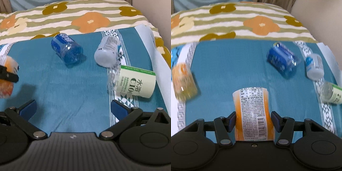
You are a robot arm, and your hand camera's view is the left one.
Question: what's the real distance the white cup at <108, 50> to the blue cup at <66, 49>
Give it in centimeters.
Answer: roughly 10.3 cm

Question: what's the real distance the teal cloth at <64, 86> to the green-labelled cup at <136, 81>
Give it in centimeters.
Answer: roughly 16.8 cm

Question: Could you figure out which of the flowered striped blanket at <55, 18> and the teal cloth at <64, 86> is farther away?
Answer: the flowered striped blanket

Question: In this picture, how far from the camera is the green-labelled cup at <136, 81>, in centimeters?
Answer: roughly 19.8 cm

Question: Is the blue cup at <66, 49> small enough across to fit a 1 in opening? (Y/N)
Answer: N

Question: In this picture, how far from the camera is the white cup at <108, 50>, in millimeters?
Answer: roughly 255 mm

